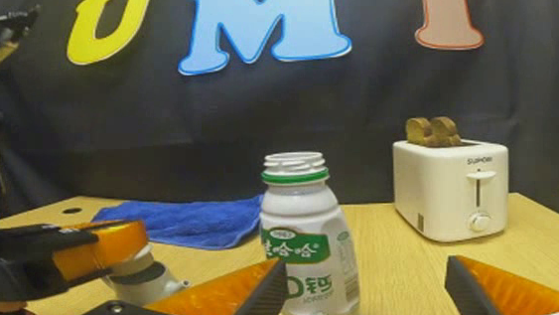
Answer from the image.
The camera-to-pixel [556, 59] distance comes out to 18.0 inches.
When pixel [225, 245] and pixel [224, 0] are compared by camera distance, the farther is pixel [224, 0].
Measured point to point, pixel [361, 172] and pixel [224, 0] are 19.8 inches apart.
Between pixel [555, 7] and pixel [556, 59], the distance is 5.7 inches.
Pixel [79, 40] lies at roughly 30.7 inches from the camera.
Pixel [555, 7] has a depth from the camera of 17.3 inches.
